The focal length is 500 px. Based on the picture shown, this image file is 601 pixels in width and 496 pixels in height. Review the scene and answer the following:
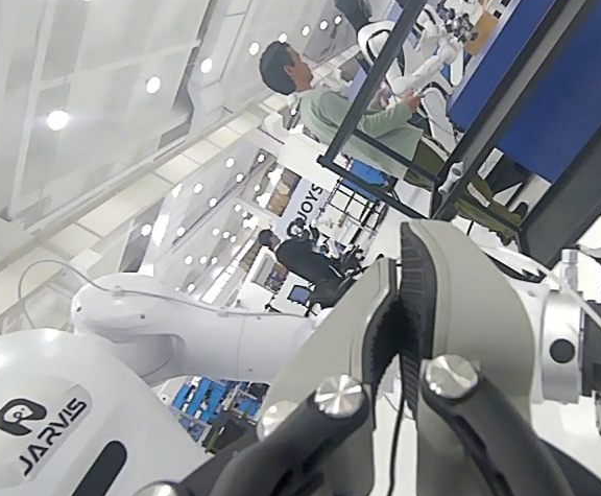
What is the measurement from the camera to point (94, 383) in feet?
1.536

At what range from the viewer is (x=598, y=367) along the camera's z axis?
0.915 ft

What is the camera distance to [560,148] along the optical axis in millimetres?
1718

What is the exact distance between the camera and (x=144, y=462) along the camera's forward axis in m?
0.461

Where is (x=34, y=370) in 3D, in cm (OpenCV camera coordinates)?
(-22.6, 10.5, 46.0)

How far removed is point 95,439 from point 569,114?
5.916ft

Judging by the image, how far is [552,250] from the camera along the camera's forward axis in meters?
1.340

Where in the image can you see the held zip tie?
(391, 479)

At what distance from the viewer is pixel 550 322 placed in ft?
0.976

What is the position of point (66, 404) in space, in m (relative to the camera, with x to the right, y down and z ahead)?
(-0.189, 0.128, 0.435)

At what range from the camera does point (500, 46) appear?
1.669 metres

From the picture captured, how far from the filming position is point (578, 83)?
1.611 m
